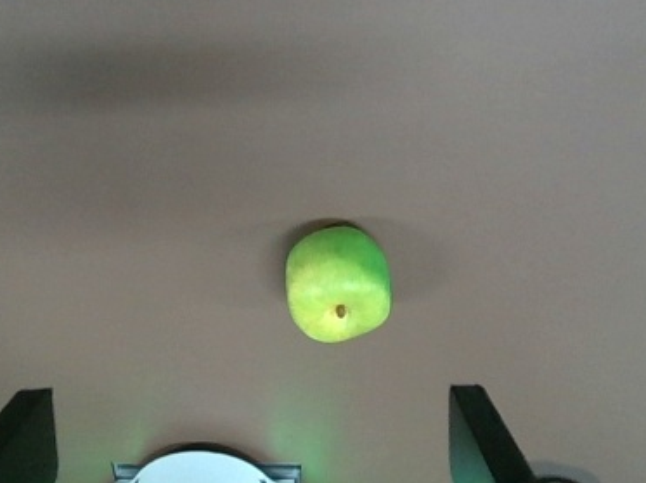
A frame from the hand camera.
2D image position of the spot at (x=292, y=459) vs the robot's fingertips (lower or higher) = lower
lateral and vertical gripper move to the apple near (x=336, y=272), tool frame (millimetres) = right by 41; down by 56
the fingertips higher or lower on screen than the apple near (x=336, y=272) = lower
